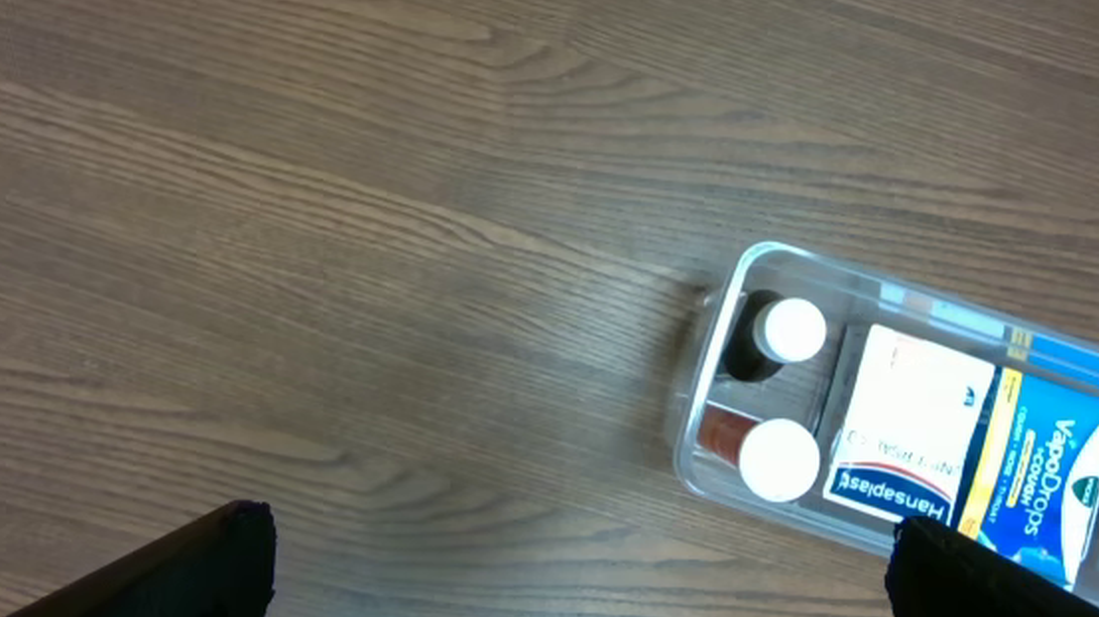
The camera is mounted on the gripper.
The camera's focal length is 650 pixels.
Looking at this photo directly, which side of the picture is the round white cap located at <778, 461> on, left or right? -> right
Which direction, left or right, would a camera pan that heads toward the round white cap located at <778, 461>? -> right
